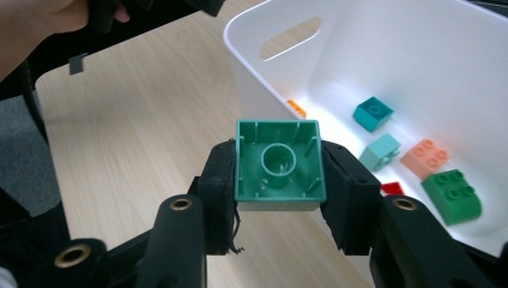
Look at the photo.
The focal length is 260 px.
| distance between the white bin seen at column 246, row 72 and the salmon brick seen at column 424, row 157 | 21.4 centimetres |
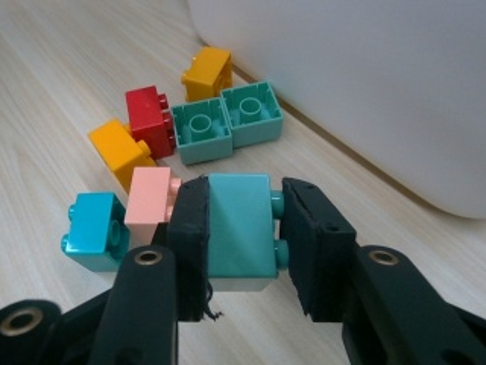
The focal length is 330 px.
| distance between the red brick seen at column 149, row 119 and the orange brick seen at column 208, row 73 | 4.7 centimetres |
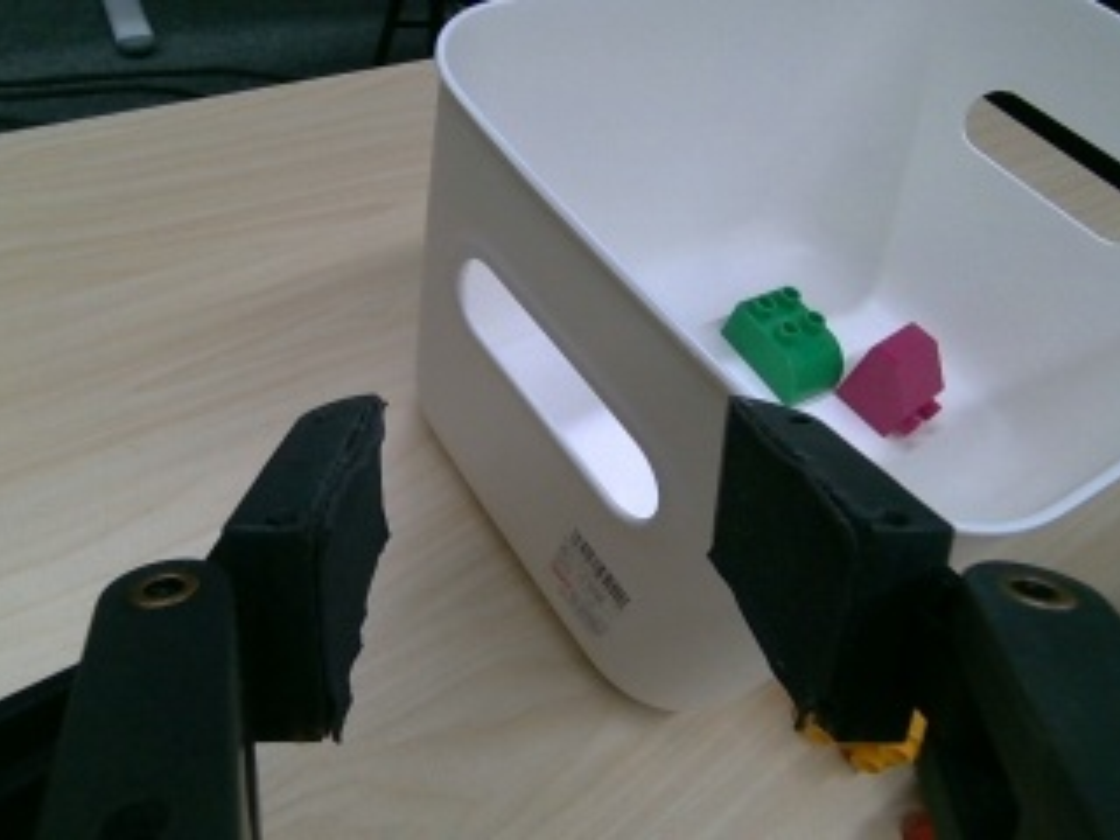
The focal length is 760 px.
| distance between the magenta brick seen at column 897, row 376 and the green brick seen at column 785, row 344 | 4.7 centimetres |
